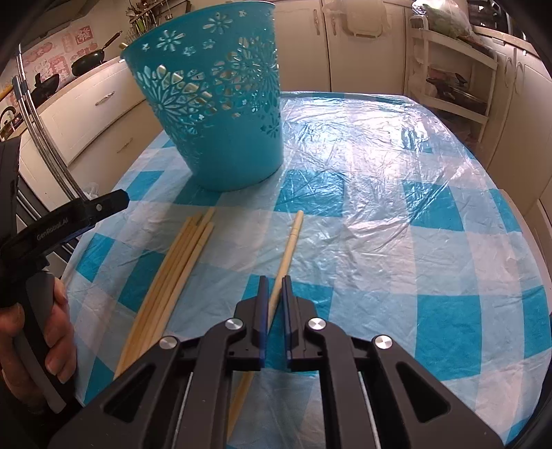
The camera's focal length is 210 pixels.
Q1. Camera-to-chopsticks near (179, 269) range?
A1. 5.8 inches

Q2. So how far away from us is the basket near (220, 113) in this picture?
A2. 5.1 inches

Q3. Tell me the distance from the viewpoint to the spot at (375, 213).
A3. 6.0 inches

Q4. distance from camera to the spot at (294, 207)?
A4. 6.8 inches

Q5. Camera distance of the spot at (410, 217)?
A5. 5.7 inches

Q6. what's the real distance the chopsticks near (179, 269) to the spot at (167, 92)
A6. 5.1 inches

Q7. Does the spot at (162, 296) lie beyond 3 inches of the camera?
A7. Yep

